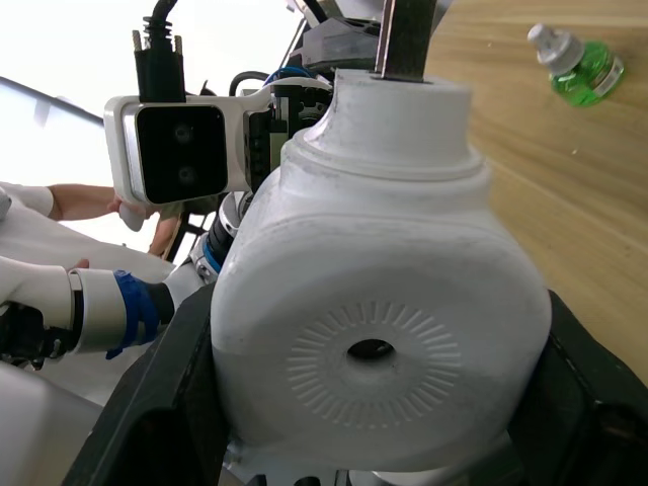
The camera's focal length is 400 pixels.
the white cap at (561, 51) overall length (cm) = 5
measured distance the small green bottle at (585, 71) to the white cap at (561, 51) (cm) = 3
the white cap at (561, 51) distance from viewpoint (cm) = 31
